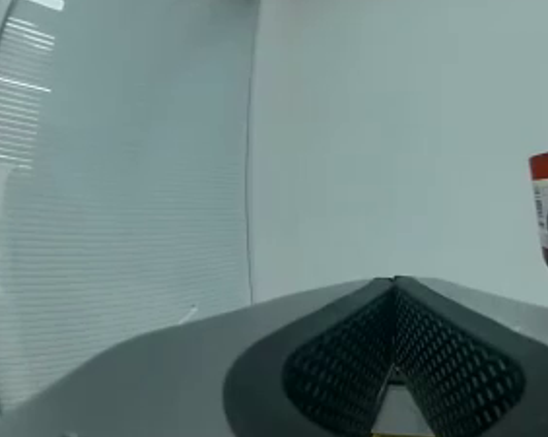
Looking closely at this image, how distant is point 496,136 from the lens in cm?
78.8

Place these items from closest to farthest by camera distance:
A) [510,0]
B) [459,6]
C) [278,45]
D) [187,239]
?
[510,0] → [459,6] → [187,239] → [278,45]

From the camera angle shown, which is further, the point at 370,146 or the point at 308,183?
the point at 308,183

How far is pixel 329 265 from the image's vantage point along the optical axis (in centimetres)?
138.8

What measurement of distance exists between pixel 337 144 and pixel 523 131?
33.68 inches

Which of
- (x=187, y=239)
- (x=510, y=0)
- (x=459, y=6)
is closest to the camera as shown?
(x=510, y=0)

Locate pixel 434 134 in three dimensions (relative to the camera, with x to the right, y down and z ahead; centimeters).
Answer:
(60.3, -30.5, 98.0)

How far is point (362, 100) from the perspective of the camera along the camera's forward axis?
1248 mm

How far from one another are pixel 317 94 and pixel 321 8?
0.584m

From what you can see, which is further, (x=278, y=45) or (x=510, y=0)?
(x=278, y=45)

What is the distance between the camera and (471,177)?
0.881m

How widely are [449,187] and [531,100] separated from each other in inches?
17.68

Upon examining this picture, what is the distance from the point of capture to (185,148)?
1.347 meters

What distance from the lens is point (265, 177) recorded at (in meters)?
1.589

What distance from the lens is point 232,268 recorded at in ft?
4.890

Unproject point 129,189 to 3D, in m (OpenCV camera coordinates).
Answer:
(-0.568, -0.089, 1.210)

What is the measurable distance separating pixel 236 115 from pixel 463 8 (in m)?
1.210

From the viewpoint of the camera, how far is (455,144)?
0.913 m

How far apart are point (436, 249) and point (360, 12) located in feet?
4.090

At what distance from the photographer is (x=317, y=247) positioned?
1450 millimetres

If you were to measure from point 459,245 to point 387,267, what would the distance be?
316 millimetres

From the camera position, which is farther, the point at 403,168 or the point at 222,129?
the point at 222,129

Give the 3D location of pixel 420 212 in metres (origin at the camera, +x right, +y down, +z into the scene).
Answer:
(0.551, 0.000, 1.052)
